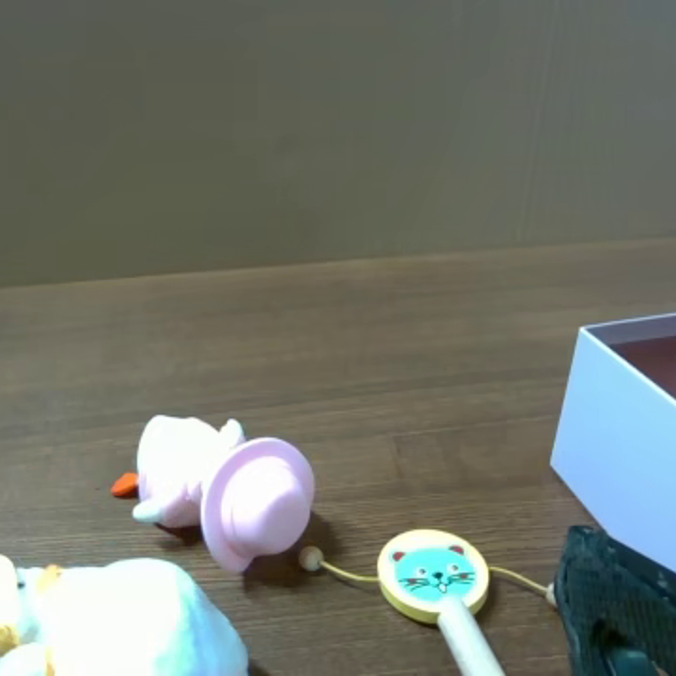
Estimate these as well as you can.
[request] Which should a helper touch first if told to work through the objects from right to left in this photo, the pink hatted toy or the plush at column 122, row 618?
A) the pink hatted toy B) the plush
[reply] A)
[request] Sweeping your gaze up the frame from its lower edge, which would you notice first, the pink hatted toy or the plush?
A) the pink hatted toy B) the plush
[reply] B)
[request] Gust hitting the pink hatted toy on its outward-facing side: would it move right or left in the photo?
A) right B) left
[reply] A)
